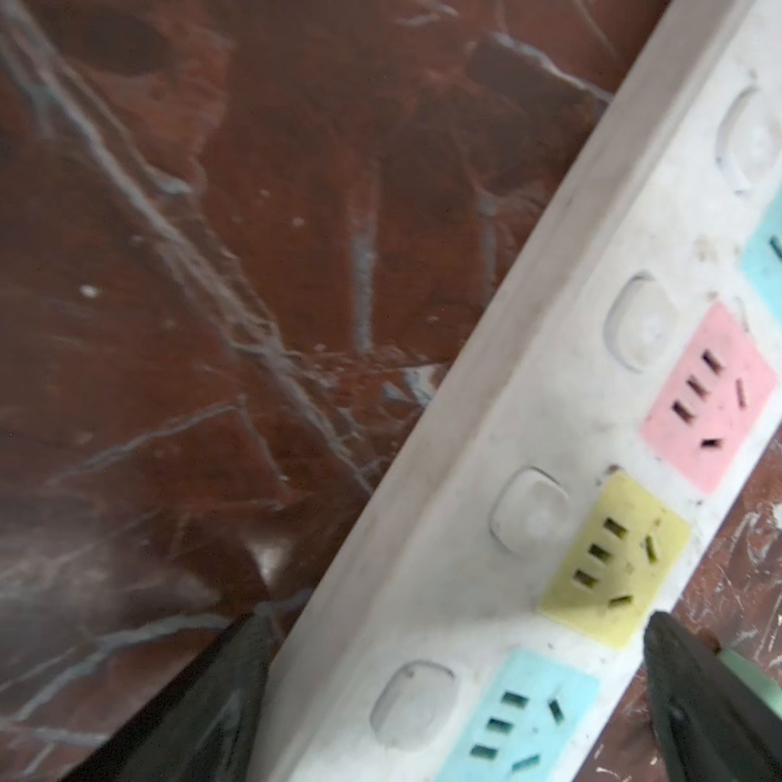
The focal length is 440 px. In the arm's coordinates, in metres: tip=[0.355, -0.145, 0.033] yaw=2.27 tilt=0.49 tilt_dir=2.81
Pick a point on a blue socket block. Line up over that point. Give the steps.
Blue socket block: pixel (538, 698)
Spot straight below the gripper: (452, 643)
Offset right in the picture ≈ 0.018 m
Offset up in the picture ≈ -0.017 m
Picture right, in the arm's axes = (cos(yaw), sin(yaw)) = (cos(2.27), sin(2.27)) = (-0.644, 0.765)
Picture up, in the arm's axes = (-sin(yaw), cos(yaw)) = (-0.765, -0.644)
Move = offset right × picture right + offset up × picture up = 0.018 × (-0.644, 0.765) + (-0.017) × (-0.765, -0.644) = (0.001, 0.025) m
Goal = tip + move = (0.355, -0.145) + (0.001, 0.025) = (0.356, -0.120) m
Distance to move = √(0.001² + 0.025²) = 0.025 m
Already lined up (within 0.02 m)? 0.025 ≥ 0.02, so no
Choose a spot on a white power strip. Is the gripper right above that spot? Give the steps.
White power strip: pixel (686, 275)
Spot straight below the gripper: (452, 643)
Offset right in the picture ≈ 0.050 m
Offset up in the picture ≈ 0.072 m
Picture right, in the arm's axes = (cos(yaw), sin(yaw)) = (cos(2.27), sin(2.27)) = (-0.644, 0.765)
Picture up, in the arm's axes = (-sin(yaw), cos(yaw)) = (-0.765, -0.644)
Move = offset right × picture right + offset up × picture up = 0.050 × (-0.644, 0.765) + 0.072 × (-0.765, -0.644) = (-0.087, -0.008) m
Goal = tip + move = (0.355, -0.145) + (-0.087, -0.008) = (0.268, -0.153) m
Distance to move = √((-0.087)² + (-0.008)²) = 0.087 m
Lined up (within 0.02 m)? 0.087 ≥ 0.02, so no
